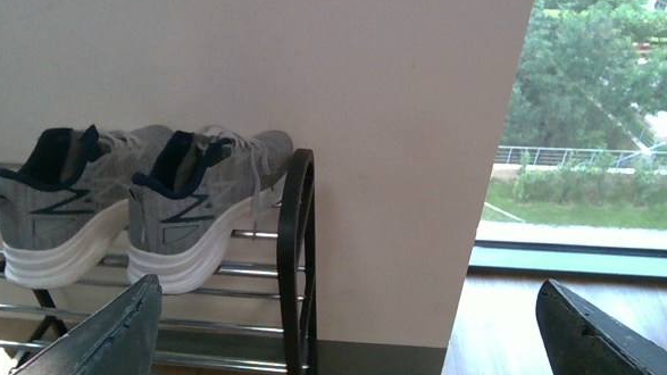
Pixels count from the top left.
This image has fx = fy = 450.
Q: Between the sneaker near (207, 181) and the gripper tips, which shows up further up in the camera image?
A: The sneaker near (207, 181).
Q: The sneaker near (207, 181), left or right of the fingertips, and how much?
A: Left by 4.1 in.
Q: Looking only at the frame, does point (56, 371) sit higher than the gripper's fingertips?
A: No.
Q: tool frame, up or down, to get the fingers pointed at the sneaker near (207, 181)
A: Down.
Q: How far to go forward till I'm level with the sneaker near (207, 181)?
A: Approx. 11.2 in.
